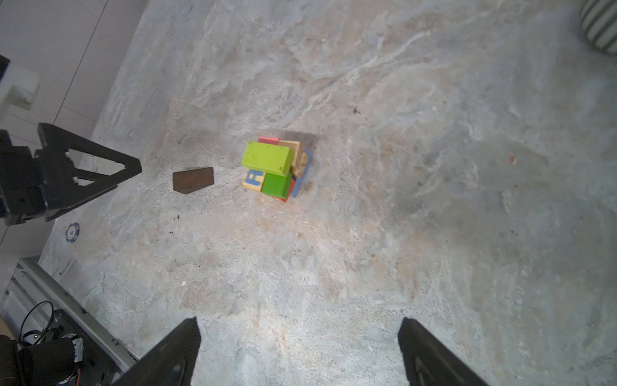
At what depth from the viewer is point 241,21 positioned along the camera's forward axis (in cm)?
40.9

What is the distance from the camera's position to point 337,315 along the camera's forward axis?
0.835 feet

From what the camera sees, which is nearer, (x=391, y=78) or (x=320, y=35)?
(x=391, y=78)

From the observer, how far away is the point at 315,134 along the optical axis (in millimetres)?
310

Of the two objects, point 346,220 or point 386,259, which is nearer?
point 386,259

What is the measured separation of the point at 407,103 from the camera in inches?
10.73

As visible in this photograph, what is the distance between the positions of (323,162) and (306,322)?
0.193 meters

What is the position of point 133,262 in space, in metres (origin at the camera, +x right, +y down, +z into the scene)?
(-0.293, 0.090, 0.387)

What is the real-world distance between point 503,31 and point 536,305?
27.9 centimetres

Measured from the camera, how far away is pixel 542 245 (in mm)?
204

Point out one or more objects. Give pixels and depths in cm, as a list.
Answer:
- dark brown wedge-shaped block (194, 181): 37.1 cm
- poker chip (71, 232): 46.5 cm

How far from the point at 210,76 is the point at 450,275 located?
1.567 ft

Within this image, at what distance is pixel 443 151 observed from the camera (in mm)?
248

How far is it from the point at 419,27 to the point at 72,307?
2.394ft

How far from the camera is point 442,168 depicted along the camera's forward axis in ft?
0.804

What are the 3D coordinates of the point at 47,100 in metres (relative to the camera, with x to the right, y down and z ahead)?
(-0.564, -0.231, 0.490)

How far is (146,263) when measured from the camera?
375mm

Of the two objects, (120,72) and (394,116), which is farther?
(120,72)
